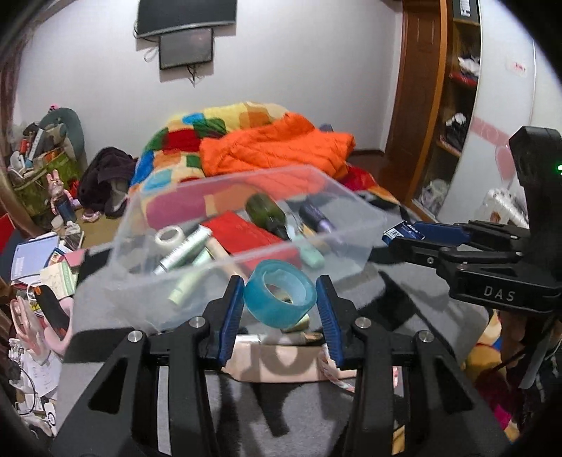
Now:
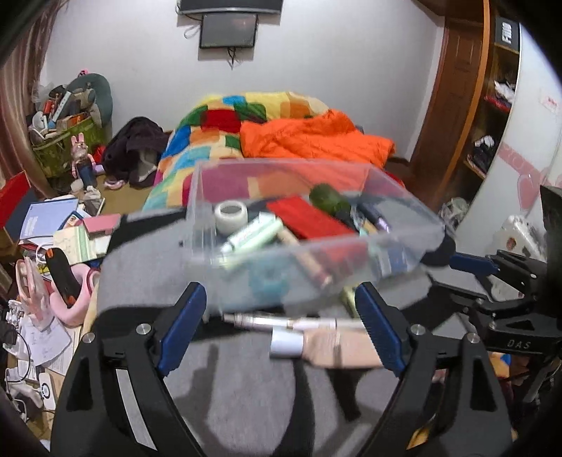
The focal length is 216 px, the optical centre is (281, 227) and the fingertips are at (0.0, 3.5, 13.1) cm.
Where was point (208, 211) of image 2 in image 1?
[152, 238]
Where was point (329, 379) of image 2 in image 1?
[254, 393]
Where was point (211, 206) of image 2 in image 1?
[155, 232]
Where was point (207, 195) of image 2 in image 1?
[151, 223]
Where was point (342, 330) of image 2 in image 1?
[266, 344]
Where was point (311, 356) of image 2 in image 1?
[232, 371]
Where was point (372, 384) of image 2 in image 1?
[301, 400]
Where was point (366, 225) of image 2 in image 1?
[305, 229]
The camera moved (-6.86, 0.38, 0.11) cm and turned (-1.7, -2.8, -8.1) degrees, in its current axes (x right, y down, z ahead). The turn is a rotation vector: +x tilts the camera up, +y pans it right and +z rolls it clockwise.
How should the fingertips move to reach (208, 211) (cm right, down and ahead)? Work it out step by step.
Same point in image 1: (152, 238)
Lens distortion: too large to triangulate
Depth: about 26.5 cm
Right of the camera: about -9.4 cm
Down from the camera: about -2.0 cm
From the fingertips = (right, down, depth) - fingertips = (-9.4, -2.0, 26.5) - (0.0, 3.5, 13.1) = (-9.4, -5.5, 13.4) cm
Between the fingers? no
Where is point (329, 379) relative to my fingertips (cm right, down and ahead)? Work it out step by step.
Same point in image 1: (254, 393)
Lens distortion: too large to triangulate
Depth: about 13.3 cm
Right of the camera: about 3.7 cm
Down from the camera: about 11.7 cm
From the fingertips = (right, down, depth) - fingertips = (3.7, 11.7, 13.3) - (0.0, 3.5, 13.1) = (3.7, 8.2, 0.2) cm
Between the fingers? no
